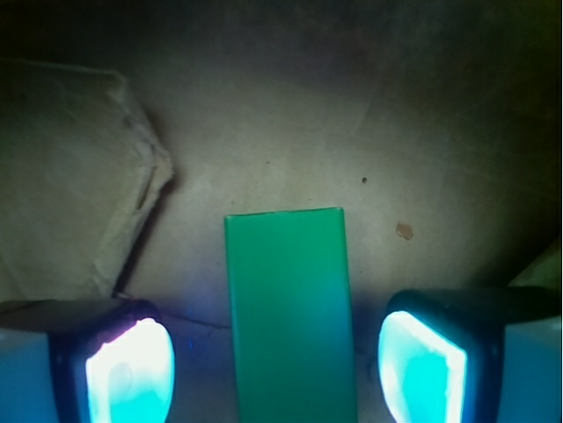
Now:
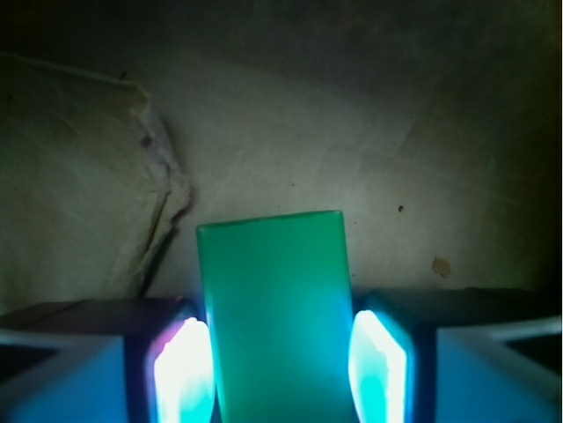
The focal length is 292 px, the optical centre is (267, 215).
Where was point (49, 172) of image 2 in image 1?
[58, 158]
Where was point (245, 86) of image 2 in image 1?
[222, 81]
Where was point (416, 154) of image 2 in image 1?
[375, 132]
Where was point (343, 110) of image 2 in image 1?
[307, 97]
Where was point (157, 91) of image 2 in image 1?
[148, 87]
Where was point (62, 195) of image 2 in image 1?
[69, 177]
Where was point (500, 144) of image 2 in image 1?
[451, 119]
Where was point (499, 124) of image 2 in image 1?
[447, 102]
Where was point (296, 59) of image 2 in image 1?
[263, 56]
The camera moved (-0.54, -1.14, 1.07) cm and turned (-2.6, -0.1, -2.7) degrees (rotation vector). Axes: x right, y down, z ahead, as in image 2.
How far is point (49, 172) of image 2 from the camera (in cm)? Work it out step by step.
In image 1: (58, 158)
Lens distortion: too large to triangulate
Estimated depth: about 6.2 cm
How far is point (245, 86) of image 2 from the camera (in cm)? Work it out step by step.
In image 1: (222, 81)
Lens distortion: small
Without the rotation = (222, 81) rotated by (2.6, 0.1, 2.7) degrees = (228, 63)
Shift in y = 63 - 86 = -23 px
Pixels from centre = 63 - 215 = -152 px
Depth = (focal length * move down - pixels from centre * move ahead) / shift = (292 * (-1.14) - (-152) * 1.07) / (-23) = (-332.88 - (-162.64)) / (-23) = -170.24 / (-23) = 7.4 cm
